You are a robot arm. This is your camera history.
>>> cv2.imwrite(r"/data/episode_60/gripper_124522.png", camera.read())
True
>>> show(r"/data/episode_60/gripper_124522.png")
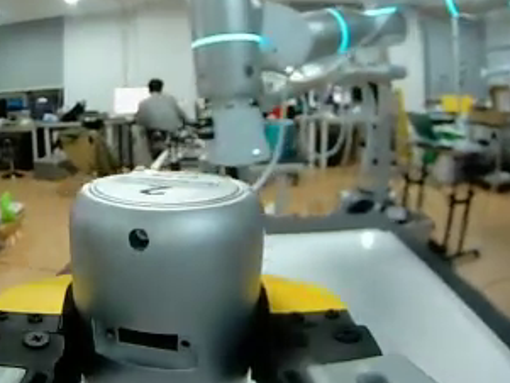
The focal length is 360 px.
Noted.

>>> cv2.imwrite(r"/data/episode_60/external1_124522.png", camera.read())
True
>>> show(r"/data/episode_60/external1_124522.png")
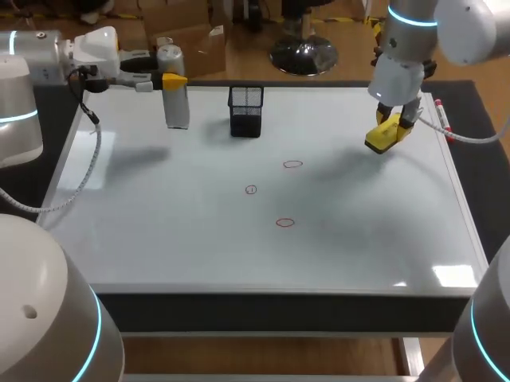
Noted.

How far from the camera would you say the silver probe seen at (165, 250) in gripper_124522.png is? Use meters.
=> Approximately 0.071 m.
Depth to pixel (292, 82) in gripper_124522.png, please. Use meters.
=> Approximately 1.638 m.
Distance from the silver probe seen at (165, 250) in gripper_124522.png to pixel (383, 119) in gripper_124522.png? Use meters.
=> Approximately 2.386 m.
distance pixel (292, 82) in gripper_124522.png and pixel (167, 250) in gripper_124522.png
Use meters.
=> Approximately 1.663 m.
